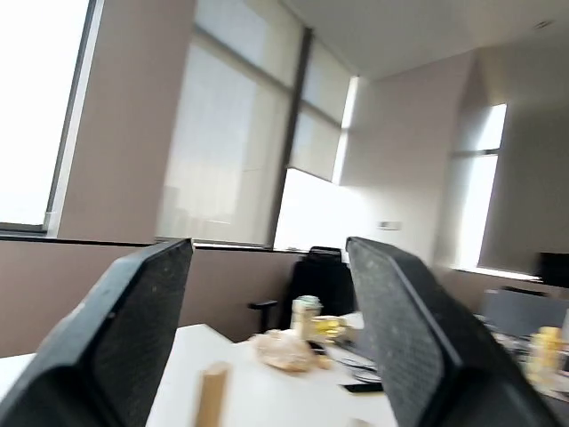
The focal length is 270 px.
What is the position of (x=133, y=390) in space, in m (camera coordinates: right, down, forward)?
(-0.035, 0.039, 0.066)

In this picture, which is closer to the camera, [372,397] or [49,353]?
[49,353]

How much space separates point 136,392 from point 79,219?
1.36 metres

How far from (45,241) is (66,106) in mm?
605

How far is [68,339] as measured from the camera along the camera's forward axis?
0.06 m

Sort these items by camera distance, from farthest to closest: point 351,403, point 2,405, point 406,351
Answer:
point 351,403, point 406,351, point 2,405

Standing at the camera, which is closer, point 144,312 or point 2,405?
point 2,405

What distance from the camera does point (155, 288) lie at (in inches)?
2.92

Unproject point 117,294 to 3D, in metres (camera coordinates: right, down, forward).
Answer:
(-0.038, 0.015, 0.064)

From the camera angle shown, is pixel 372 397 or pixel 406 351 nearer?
pixel 406 351

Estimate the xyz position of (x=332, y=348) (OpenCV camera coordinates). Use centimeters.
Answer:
(16.4, 35.6, 80.3)

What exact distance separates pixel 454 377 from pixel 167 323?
73 millimetres

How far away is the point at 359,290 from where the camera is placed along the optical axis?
9.0 centimetres

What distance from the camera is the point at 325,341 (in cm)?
84.3

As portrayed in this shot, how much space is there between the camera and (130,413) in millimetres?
64

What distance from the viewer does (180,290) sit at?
0.09 meters

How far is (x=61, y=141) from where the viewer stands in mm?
1191

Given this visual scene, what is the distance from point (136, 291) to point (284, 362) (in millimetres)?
695

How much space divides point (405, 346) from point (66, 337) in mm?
74

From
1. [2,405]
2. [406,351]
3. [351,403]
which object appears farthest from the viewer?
[351,403]

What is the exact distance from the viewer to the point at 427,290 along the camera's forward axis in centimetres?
6.3

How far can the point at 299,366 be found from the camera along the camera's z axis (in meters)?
0.67
